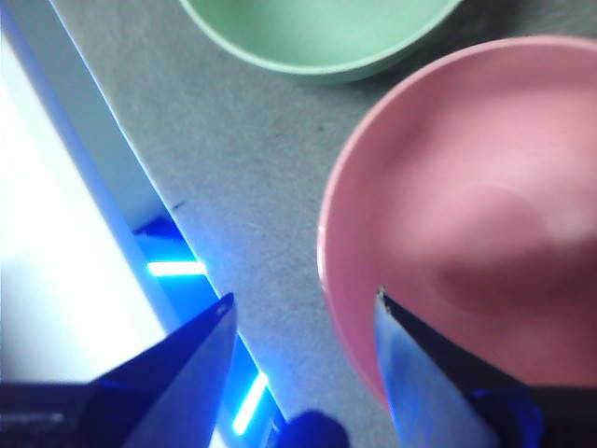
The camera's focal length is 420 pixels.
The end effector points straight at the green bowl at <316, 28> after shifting 0.006 metres right and 0.089 metres up.
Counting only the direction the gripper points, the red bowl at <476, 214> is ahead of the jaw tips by 0.104 metres.
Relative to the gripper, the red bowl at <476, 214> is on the right.
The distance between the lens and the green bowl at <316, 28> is 0.244 metres.
